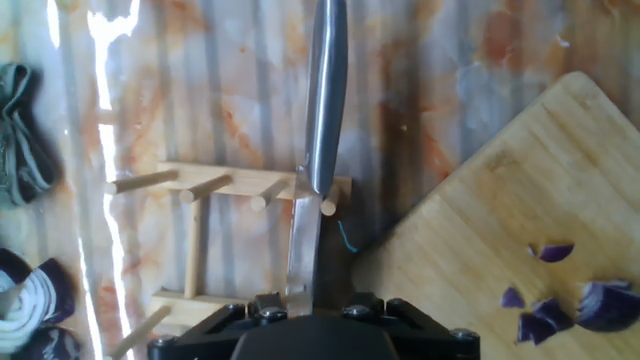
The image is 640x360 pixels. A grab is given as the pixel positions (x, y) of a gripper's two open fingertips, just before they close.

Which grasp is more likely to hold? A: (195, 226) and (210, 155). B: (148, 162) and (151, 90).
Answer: A

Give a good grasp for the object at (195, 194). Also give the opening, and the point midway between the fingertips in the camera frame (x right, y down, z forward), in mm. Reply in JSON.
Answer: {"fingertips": [[180, 184], [223, 203]], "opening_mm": 32, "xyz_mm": [-83, 13, 311]}

